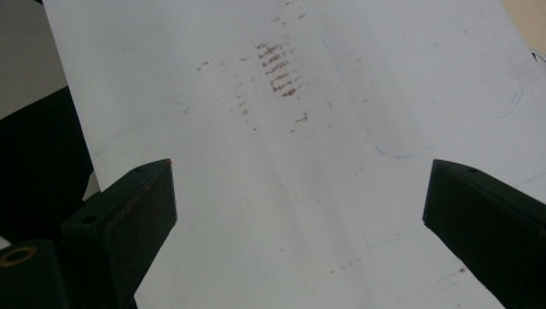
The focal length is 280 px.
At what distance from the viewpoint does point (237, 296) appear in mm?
292

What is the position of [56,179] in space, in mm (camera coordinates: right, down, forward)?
(-371, 44, 475)

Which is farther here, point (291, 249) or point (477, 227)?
point (291, 249)

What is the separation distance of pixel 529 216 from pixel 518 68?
34.7 centimetres

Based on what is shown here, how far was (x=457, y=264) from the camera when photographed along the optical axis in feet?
0.935

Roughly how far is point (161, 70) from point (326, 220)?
0.256m

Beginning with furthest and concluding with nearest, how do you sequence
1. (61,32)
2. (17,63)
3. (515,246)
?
(17,63), (61,32), (515,246)

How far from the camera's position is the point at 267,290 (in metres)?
0.291

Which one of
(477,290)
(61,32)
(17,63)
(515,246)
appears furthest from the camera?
(17,63)

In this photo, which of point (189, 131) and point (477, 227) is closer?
point (477, 227)

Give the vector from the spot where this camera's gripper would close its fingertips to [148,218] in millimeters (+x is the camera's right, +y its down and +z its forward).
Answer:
(-43, 11, -35)

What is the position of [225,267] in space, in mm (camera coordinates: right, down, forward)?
(-50, 120, 297)

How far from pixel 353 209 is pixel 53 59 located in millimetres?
1270

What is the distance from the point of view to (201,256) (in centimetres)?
29.9

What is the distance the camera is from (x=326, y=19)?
0.328 metres

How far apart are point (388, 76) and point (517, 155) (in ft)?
0.522

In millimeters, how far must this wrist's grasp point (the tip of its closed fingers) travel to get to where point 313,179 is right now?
196

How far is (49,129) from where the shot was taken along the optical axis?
17.67 inches

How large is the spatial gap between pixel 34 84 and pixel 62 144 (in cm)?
85.2

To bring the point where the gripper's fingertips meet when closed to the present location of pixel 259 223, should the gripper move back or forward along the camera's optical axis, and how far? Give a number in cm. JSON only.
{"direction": "forward", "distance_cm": 18.9}

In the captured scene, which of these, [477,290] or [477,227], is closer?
[477,227]

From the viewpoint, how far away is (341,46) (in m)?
0.322

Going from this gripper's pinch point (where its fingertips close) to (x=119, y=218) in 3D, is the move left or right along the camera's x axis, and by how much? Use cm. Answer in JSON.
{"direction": "left", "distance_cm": 4.4}

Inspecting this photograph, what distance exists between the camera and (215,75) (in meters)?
0.325

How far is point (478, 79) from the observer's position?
310 millimetres

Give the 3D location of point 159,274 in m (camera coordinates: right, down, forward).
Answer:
(-0.122, 0.130, 0.299)

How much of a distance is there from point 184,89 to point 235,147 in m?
0.091
